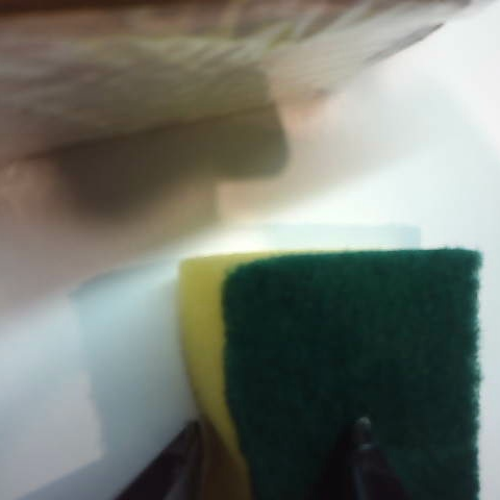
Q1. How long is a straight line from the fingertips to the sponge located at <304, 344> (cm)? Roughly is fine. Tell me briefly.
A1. The sponge located at <304, 344> is located 2 centimetres from the end effector's fingertips.

